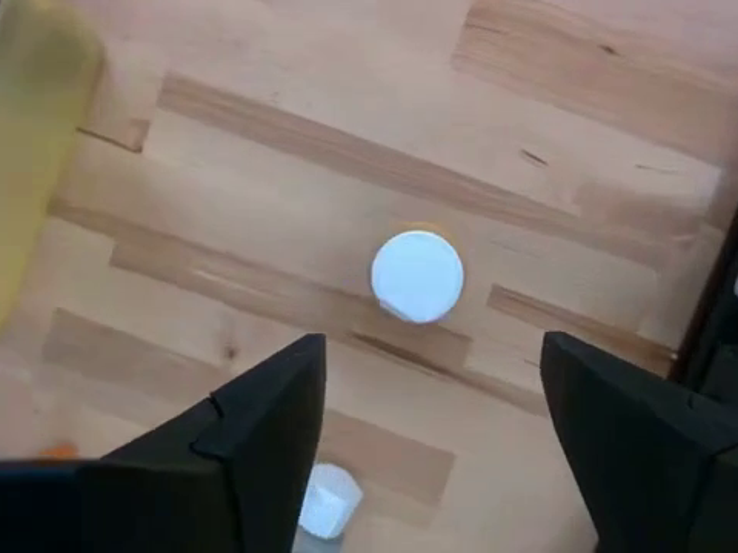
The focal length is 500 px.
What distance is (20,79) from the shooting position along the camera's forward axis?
20.3 cm

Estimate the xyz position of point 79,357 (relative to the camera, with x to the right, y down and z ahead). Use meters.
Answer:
(-0.149, 0.042, 0.267)

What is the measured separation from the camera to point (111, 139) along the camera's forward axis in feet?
0.830

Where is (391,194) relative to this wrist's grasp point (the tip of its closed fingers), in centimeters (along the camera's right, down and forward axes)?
(-0.6, -5.7, 13.2)

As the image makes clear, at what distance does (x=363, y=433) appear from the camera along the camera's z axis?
10.02 inches

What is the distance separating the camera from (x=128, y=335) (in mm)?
263

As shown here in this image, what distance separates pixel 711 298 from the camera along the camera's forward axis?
22.2 cm

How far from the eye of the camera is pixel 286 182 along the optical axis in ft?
0.805

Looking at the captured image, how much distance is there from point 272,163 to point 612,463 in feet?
0.674

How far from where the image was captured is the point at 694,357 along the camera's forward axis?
22.0cm

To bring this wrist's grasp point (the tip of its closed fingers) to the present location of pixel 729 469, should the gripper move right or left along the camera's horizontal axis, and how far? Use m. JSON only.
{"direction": "right", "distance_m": 0.025}

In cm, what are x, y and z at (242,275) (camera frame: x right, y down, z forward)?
(-6.2, -0.1, 25.3)

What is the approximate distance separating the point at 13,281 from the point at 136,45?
0.132 m

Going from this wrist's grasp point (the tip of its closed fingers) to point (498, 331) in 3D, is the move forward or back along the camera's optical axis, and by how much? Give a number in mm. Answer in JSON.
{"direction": "forward", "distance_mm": 133}

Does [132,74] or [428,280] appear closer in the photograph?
[428,280]

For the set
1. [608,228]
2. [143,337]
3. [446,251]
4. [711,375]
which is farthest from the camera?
[143,337]

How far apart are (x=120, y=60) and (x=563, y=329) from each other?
0.252 m

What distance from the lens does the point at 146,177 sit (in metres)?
0.253

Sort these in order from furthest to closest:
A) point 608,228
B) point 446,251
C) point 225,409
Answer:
point 608,228 → point 446,251 → point 225,409

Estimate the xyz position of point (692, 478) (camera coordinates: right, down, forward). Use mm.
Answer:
(41, 26, 61)

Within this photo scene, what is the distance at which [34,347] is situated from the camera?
0.882 feet

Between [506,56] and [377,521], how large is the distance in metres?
0.238

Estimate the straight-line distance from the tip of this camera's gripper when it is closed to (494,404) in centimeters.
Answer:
15.2

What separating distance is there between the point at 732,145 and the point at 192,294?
0.269 metres

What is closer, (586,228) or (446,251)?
(446,251)

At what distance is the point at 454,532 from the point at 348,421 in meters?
0.079
